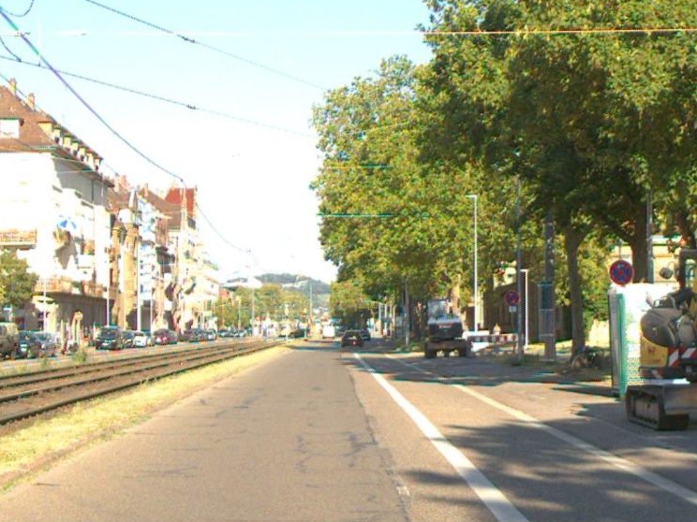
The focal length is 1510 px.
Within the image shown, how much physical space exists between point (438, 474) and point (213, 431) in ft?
22.6

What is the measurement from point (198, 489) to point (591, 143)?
2458 centimetres

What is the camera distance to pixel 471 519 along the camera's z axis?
40.9 ft

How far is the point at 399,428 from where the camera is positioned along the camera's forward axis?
23184 millimetres

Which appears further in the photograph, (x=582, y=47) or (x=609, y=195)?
(x=609, y=195)

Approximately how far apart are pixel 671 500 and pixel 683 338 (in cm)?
906

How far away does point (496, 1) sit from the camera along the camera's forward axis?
147 feet

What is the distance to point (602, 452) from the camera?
794 inches

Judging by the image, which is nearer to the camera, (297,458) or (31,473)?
(31,473)

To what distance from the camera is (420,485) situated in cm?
1498

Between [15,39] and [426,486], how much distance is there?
11.7m

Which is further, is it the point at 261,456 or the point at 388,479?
the point at 261,456

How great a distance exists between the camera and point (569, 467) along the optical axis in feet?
57.9

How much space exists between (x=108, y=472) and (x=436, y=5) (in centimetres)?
3730

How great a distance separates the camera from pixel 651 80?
95.7 ft

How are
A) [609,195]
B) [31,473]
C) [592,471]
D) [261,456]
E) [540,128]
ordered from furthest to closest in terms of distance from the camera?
[609,195] > [540,128] > [261,456] > [592,471] > [31,473]

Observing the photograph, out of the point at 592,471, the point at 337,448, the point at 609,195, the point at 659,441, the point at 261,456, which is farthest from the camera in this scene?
the point at 609,195

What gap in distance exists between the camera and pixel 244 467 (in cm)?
1683

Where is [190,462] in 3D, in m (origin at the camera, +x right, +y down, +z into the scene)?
(-1.82, 2.22, 17.35)

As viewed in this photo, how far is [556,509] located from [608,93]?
18.2m

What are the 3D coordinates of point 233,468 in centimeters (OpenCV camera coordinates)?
(-128, 220, 1672)

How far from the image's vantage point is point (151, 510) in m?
12.8

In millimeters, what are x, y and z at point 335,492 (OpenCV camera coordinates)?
(-119, 2092, 14245)
